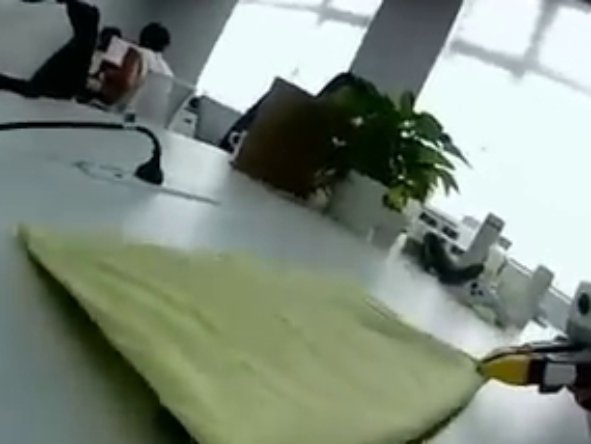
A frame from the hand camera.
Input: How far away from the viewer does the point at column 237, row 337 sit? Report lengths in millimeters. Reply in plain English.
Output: Roughly 237 millimeters from the viewpoint.
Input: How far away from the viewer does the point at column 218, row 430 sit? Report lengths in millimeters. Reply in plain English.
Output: Roughly 141 millimeters from the viewpoint.
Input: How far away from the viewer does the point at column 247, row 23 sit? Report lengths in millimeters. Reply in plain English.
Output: Roughly 4059 millimeters from the viewpoint.
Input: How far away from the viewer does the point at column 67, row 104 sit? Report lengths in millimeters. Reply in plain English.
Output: Roughly 851 millimeters from the viewpoint.
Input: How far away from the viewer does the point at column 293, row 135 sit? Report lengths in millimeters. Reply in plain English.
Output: Roughly 1085 millimeters from the viewpoint.
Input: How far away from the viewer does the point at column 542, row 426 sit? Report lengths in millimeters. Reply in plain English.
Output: Roughly 372 millimeters from the viewpoint.
